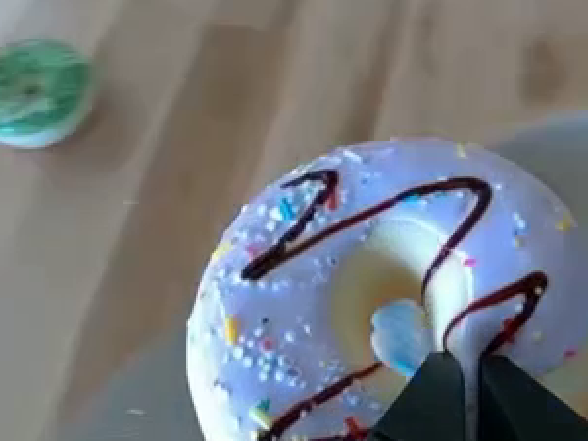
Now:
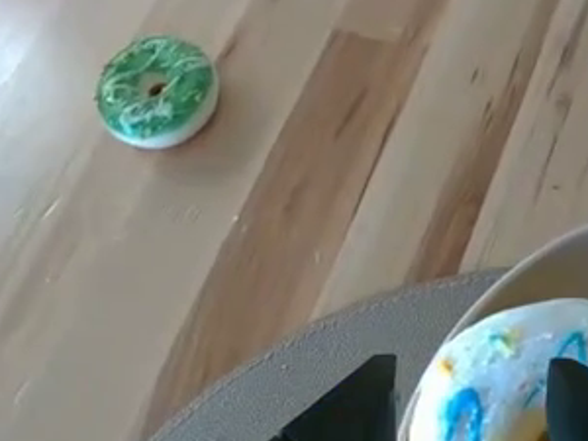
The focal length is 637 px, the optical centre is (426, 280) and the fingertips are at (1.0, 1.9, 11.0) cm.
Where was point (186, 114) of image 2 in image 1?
[67, 108]
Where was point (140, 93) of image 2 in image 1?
[15, 93]
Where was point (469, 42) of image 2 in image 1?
[335, 23]
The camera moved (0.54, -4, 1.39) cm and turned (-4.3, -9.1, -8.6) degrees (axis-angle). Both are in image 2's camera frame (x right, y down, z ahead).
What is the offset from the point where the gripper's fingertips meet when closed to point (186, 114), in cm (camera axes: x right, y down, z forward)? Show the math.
Same point in image 1: (67, 108)
Lens distortion: small
Corrected for the turn = (67, 108) rotated by (4.3, 9.1, 8.6) degrees = (214, 27)
Disparity in y = 27 - 114 = -87 px
Pixels from centre = 27 - 280 = -253 px
Depth = (focal length * move down - pixels from centre * move ahead) / disparity = (637 * (-4) - (-253) * 1.39) / (-87) = (-2548 - (-351.67)) / (-87) = -2196.33 / (-87) = 25.2 cm
Right of the camera = (x - centre x) * depth / focal length = (186 - 426) * 25.2 / 637 = -9.5 cm
Down from the camera = (y - centre y) * depth / focal length = (114 - 280) * 25.2 / 637 = -6.6 cm
Offset = (right, down, depth) - fingertips = (-9.5, -6.6, 25.2) - (1.0, 1.9, 11.0) = (-10.5, -8.5, 14.2) cm
Would closing now pinch that exact spot? no
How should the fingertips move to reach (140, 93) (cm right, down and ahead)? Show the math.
Same point in image 1: (15, 93)
Lens distortion: small
Corrected for the turn = (15, 93) rotated by (4.3, 9.1, 8.6) degrees = (170, 8)
Disparity in y = 8 - 93 = -85 px
Pixels from centre = 8 - 280 = -272 px
Depth = (focal length * move down - pixels from centre * move ahead) / disparity = (637 * (-4) - (-272) * 1.39) / (-85) = (-2548 - (-378.08)) / (-85) = -2169.92 / (-85) = 25.5 cm
Right of the camera = (x - centre x) * depth / focal length = (140 - 426) * 25.5 / 637 = -11.4 cm
Down from the camera = (y - centre y) * depth / focal length = (93 - 280) * 25.5 / 637 = -7.5 cm
Offset = (right, down, depth) - fingertips = (-11.4, -7.5, 25.5) - (1.0, 1.9, 11.0) = (-12.4, -9.4, 14.5) cm
Would closing now pinch that exact spot? no
